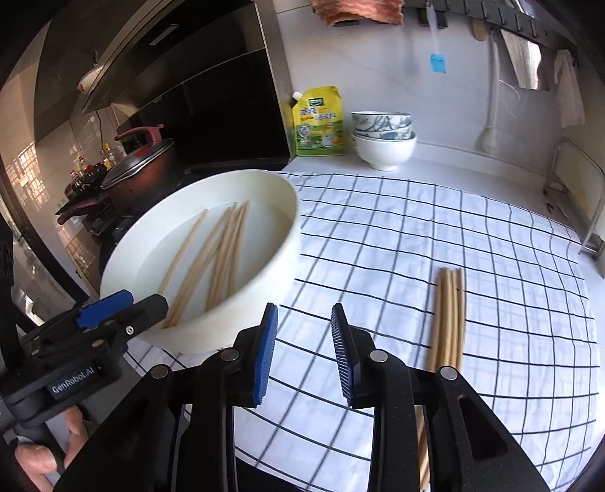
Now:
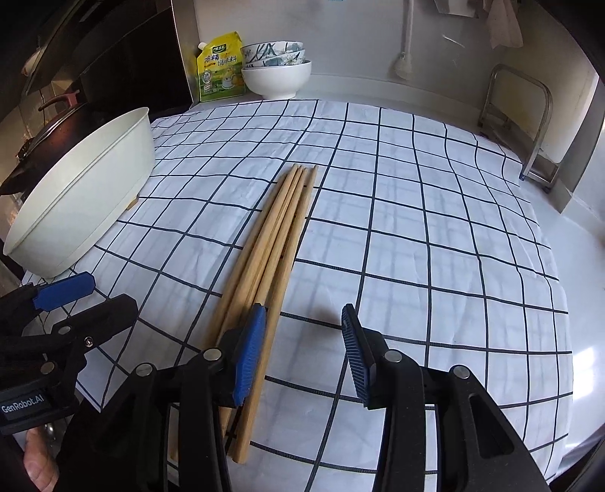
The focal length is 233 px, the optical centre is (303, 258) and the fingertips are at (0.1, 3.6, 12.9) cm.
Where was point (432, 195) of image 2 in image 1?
[527, 290]
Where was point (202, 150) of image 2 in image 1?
[345, 232]
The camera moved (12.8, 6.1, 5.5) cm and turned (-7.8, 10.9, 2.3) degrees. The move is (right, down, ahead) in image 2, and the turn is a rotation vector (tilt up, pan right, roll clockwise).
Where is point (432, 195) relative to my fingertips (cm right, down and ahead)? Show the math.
Same point in image 1: (527, 290)
Lens distortion: too large to triangulate
Estimated depth: about 19.2 cm
Right of the camera: about 12.3 cm
Down from the camera: about -6.0 cm
Offset = (right, down, depth) - fingertips = (12.3, -6.0, 19.2) - (0.1, 3.6, 12.9) = (12.2, -9.6, 6.3) cm
Is that point where the fingertips would close? no
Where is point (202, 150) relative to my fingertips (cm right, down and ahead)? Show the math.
Same point in image 1: (345, 232)
Lens distortion: too large to triangulate
Estimated depth: about 26.1 cm
Right of the camera: about -13.3 cm
Down from the camera: about -14.1 cm
Offset = (right, down, depth) - fingertips = (-13.3, -14.1, 26.1) - (0.1, 3.6, 12.9) = (-13.4, -17.7, 13.2) cm
Is that point where the fingertips would close? no
